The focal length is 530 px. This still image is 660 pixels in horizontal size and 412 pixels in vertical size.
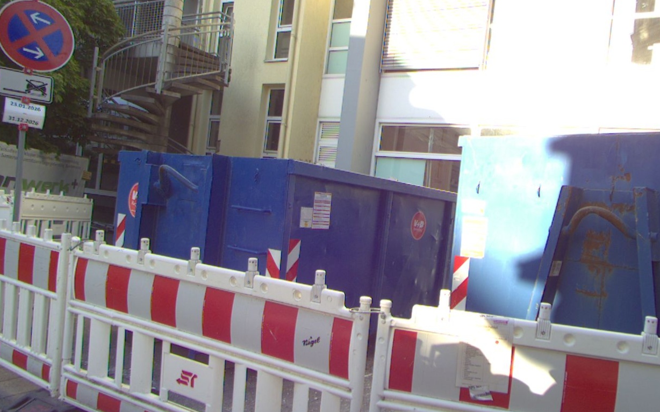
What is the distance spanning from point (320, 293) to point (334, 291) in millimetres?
153

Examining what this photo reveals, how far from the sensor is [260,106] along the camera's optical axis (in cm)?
1262

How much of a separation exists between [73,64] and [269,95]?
7723 millimetres

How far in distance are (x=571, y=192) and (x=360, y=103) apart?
8.37 m

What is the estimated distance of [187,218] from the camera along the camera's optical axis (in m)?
4.82

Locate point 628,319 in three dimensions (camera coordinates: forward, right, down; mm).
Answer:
(3039, 1810, 664)

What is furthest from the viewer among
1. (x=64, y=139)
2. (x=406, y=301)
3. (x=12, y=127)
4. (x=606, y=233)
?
(x=64, y=139)

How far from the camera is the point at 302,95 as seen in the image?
12234mm

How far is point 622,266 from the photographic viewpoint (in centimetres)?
309

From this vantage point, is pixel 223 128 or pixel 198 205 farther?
pixel 223 128

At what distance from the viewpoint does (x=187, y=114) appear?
599 inches

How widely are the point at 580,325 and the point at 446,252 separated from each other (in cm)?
269

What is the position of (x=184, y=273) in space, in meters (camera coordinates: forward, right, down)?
(4.82, -1.27, 0.57)

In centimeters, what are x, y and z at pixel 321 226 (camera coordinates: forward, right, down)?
(438, -6, 16)

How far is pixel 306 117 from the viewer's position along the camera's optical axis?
12407 millimetres

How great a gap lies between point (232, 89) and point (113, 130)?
3.31 m

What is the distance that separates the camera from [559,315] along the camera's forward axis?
3375 mm

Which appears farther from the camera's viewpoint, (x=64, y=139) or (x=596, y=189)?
(x=64, y=139)

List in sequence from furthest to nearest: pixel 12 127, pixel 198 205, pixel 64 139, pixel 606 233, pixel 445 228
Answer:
pixel 64 139 > pixel 12 127 > pixel 445 228 > pixel 198 205 > pixel 606 233

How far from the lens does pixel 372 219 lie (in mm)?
4896

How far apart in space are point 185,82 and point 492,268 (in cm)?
825

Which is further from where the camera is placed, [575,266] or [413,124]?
[413,124]

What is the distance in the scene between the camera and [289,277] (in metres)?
4.17
